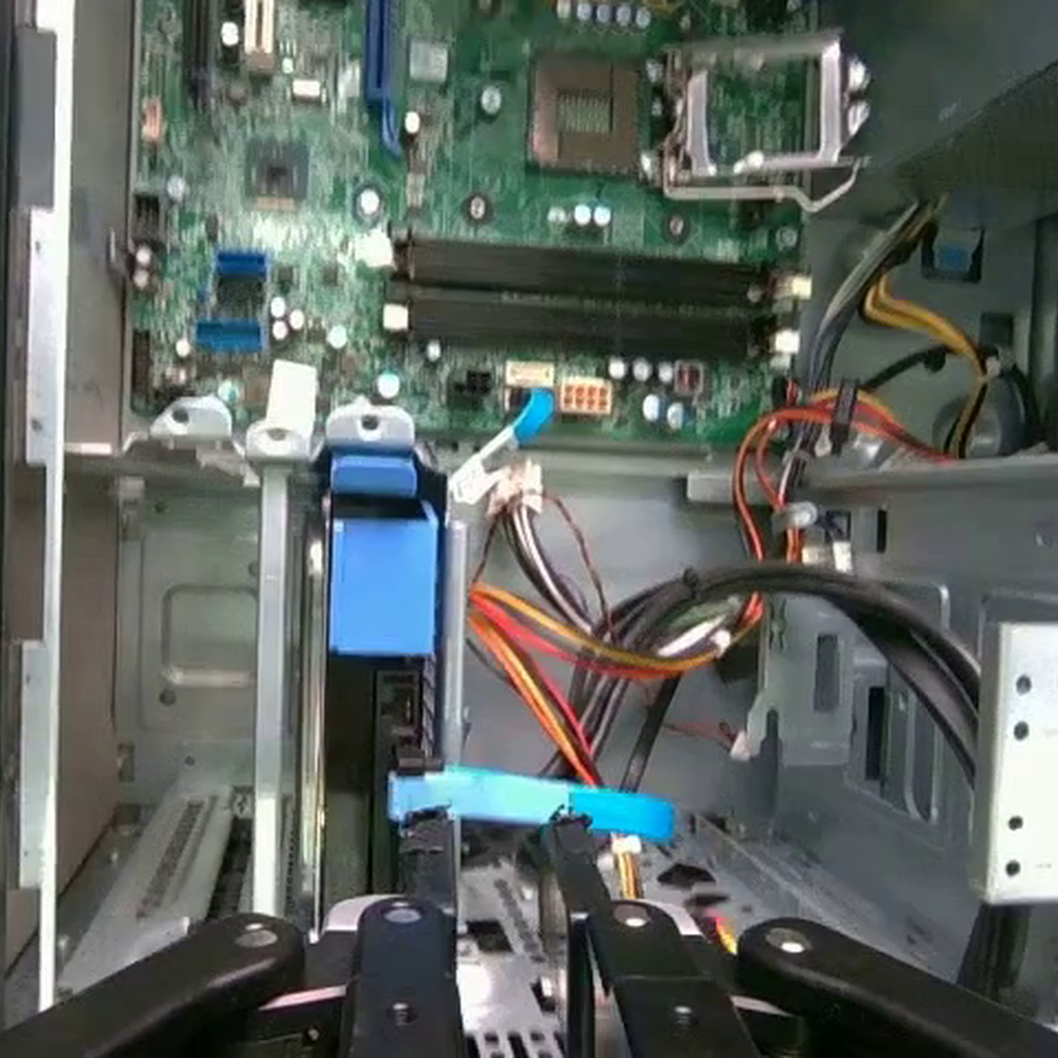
- Is the width of the small square chip at (x=583, y=131) above 1 in?
- yes
- Tell me the distance from the viewpoint to the small square chip at (x=583, y=131). Report lengths in inches.
- From where the picture was taken, the small square chip at (x=583, y=131) is about 12.6 in away.
